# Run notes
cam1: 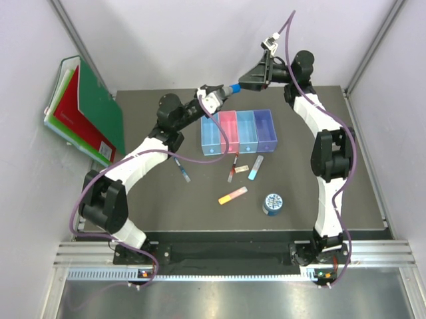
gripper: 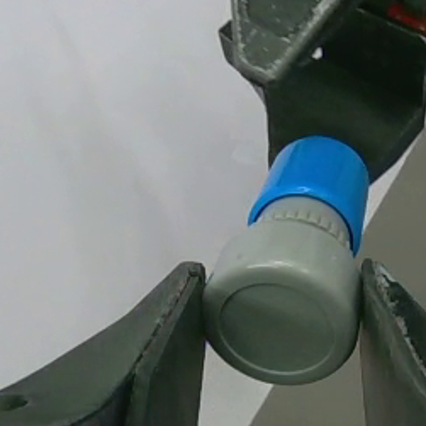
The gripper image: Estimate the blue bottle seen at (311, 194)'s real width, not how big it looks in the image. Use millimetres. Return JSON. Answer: {"estimate_mm": 27}
